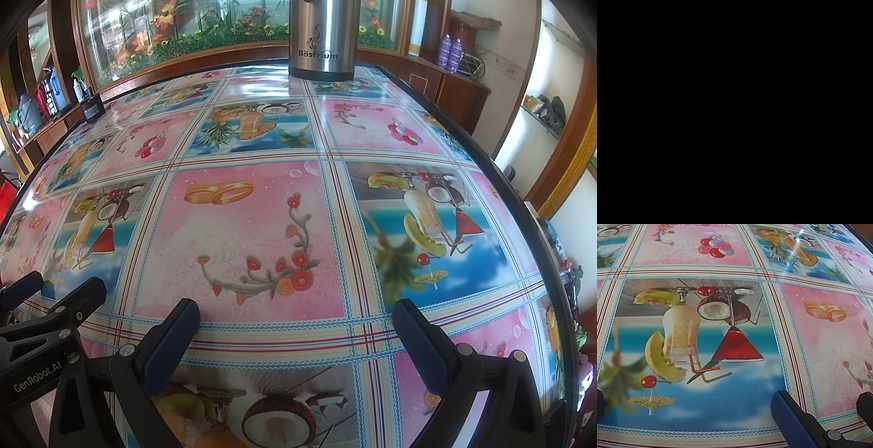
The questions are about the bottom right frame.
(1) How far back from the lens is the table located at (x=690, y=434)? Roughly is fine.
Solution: approximately 10 cm
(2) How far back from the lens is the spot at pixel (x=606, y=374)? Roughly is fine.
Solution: approximately 10 cm
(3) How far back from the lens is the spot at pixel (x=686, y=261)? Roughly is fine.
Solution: approximately 18 cm
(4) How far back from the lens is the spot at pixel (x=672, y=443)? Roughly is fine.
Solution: approximately 9 cm
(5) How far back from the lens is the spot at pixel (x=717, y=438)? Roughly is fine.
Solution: approximately 10 cm
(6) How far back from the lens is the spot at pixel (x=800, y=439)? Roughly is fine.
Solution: approximately 8 cm
